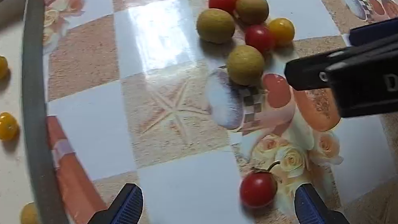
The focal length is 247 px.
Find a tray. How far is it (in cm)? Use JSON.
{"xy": [34, 88], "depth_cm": 14.2}
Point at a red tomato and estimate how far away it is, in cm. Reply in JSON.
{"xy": [258, 189], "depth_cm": 13.4}
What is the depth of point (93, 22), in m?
0.179
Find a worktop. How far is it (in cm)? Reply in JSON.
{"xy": [156, 40], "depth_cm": 17.7}
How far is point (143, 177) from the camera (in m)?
0.149
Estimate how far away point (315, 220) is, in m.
0.090
